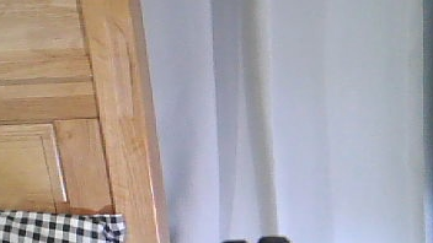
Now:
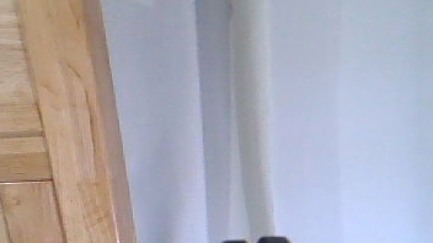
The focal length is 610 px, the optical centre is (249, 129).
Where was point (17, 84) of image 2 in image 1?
[73, 39]
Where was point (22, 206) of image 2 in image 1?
[73, 139]
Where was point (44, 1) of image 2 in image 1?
out of view
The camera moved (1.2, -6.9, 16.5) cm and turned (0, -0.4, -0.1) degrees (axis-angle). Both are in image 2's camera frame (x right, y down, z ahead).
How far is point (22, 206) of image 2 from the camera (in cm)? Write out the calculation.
In image 1: (73, 139)
Lens distortion: small
With the camera's turn undone = (73, 139) rotated by (0, 0.4, 0.1) degrees = (78, 139)
Parallax in y = 139 − 206 = -67 px
Pixels from centre = 139 − 129 = 10 px
Depth = (focal length × move down − pixels from centre × move ahead) ÷ parallax = (610 × (-6.9) − 10 × 16.5) ÷ (-67) = (-4209 − 165) ÷ (-67) = -4374 ÷ (-67) = 65.3 cm
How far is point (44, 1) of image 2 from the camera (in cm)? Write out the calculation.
In image 1: out of view, so can't triangulate
Depth ≈ 55.3 cm
